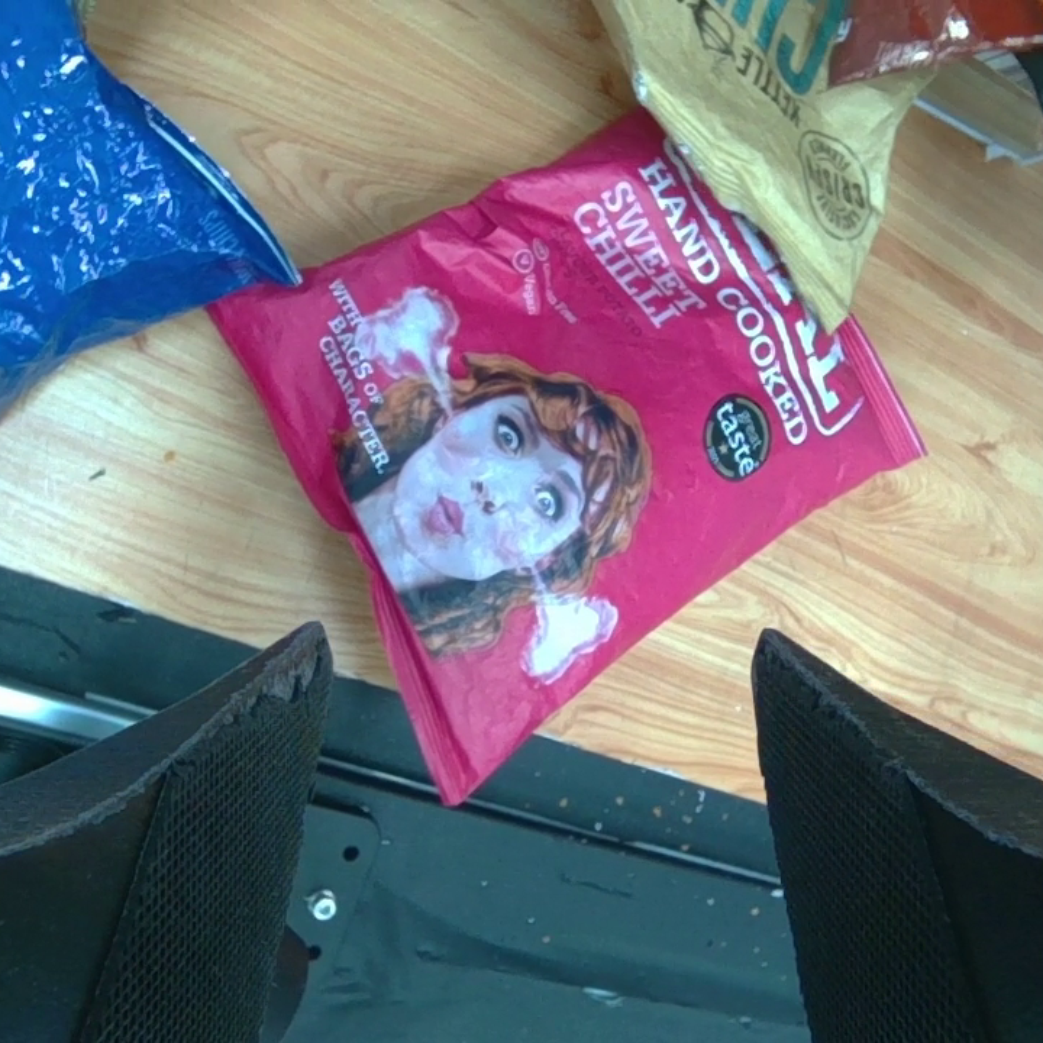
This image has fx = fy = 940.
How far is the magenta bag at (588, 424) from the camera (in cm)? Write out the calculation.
Actual size ≈ 16.9 cm
Edges: (479, 197), (677, 610)
Size in the image = √((677 - 479)² + (610 - 197)²) = 458 px
Distance = focal length × actual size / size in the image = 940 × 16.9 / 458 = 34.7 cm
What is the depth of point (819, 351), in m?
0.382
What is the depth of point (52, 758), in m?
0.314
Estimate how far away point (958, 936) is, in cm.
7.4
